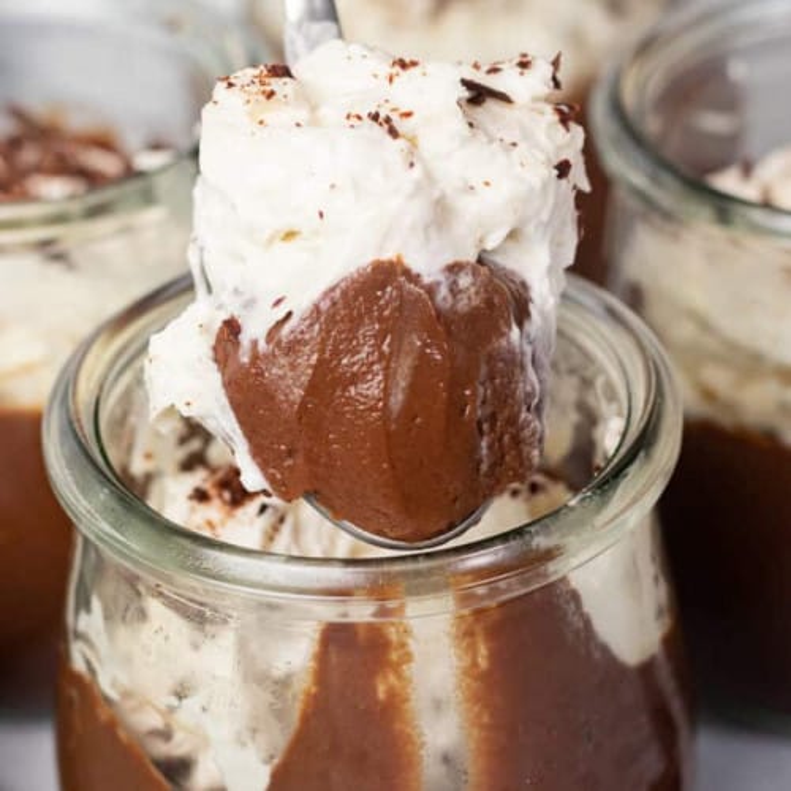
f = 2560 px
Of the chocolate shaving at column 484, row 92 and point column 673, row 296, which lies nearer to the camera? The chocolate shaving at column 484, row 92
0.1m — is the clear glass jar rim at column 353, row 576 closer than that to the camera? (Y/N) N
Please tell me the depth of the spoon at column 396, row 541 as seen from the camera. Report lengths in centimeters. 27.7cm
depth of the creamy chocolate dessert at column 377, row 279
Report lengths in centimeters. 26.3cm
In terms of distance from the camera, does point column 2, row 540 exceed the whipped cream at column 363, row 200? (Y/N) Y
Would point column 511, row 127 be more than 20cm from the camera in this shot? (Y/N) Y
